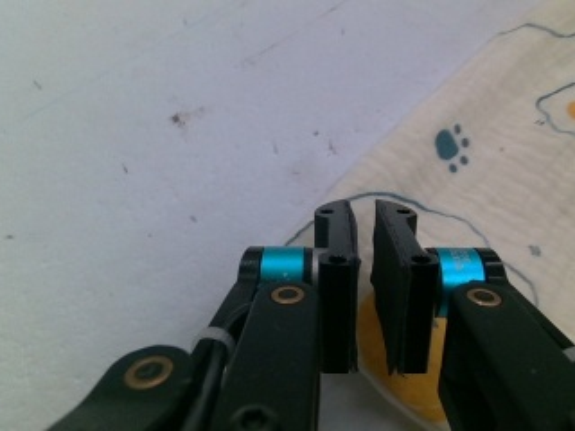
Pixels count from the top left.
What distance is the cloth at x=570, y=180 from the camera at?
0.139 m
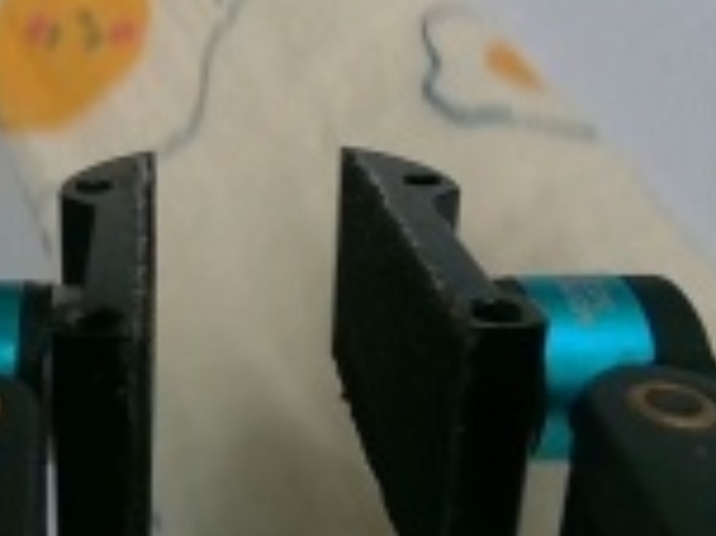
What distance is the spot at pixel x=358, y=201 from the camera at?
0.106 m
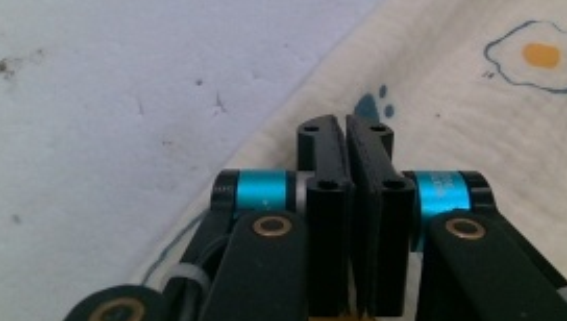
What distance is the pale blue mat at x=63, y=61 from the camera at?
0.124 m
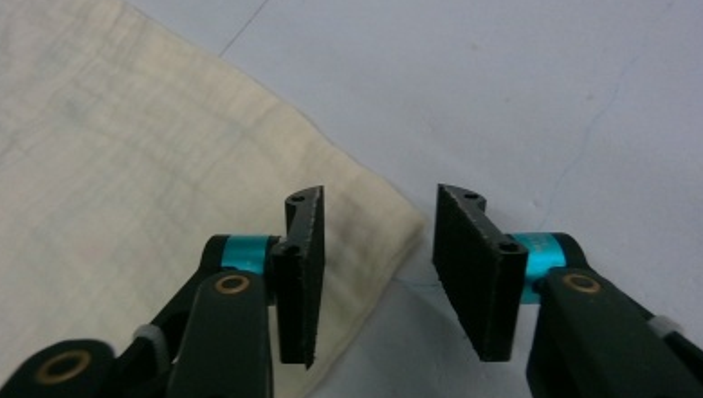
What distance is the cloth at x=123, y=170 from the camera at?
0.140 m
